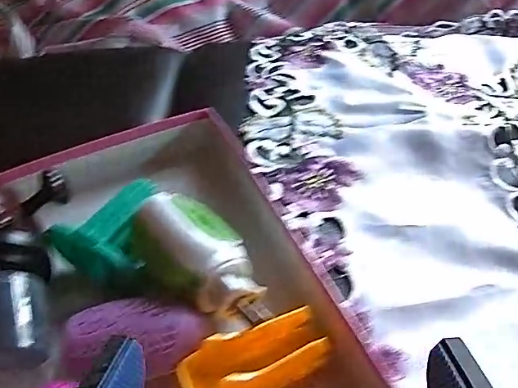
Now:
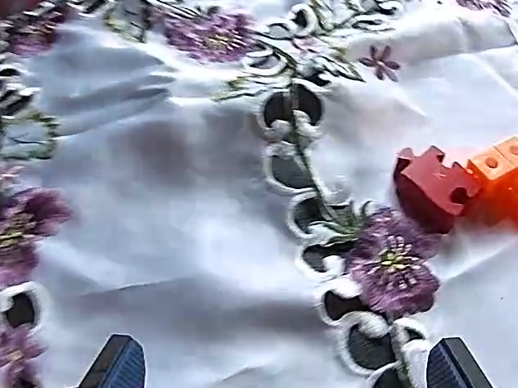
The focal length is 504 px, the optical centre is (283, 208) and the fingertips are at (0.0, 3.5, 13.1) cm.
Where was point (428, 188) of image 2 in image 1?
out of view
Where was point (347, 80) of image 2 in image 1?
out of view
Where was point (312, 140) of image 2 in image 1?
out of view
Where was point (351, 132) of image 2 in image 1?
out of view
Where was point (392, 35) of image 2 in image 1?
out of view
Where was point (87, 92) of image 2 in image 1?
[360, 102]
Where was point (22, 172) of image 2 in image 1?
[317, 144]
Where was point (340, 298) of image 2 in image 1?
out of view
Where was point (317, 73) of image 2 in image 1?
out of view
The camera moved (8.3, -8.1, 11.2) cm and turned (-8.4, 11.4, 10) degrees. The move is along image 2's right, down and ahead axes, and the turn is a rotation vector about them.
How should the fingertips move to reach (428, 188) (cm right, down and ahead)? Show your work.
Same point in image 1: out of view, so can't triangulate
Estimated depth ≈ 24.8 cm
Right of the camera ≈ 7.3 cm
Down from the camera ≈ -1.0 cm
Offset = (right, down, depth) − fingertips = (7.3, -1.0, 24.8) − (0.0, 3.5, 13.1) = (7.3, -4.5, 11.7) cm
Between the fingers? no
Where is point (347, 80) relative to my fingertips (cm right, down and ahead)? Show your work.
Same point in image 1: out of view, so can't triangulate
Estimated depth ≈ 29.2 cm
Right of the camera ≈ 3.8 cm
Down from the camera ≈ -7.6 cm
Offset = (right, down, depth) − fingertips = (3.8, -7.6, 29.2) − (0.0, 3.5, 13.1) = (3.8, -11.1, 16.1) cm
Between the fingers? no
